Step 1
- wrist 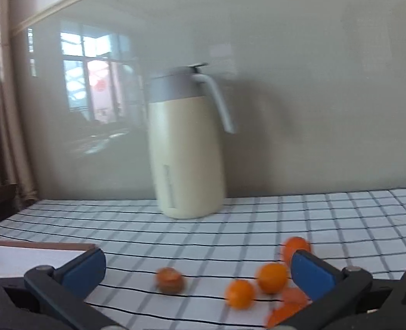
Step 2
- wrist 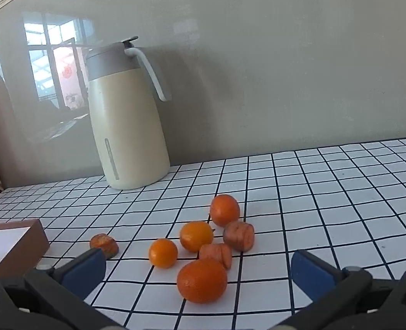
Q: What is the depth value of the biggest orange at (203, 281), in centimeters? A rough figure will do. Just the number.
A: 22
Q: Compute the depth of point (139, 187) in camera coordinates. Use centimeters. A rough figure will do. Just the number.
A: 53
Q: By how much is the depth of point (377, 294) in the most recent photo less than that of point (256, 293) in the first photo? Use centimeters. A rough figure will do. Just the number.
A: 22
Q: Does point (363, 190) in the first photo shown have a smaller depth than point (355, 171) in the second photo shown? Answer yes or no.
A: No
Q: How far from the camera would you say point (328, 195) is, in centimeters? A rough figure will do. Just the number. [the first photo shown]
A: 54
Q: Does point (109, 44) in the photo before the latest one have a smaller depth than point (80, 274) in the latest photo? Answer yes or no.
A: No
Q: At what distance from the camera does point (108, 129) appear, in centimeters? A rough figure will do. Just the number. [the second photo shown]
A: 50
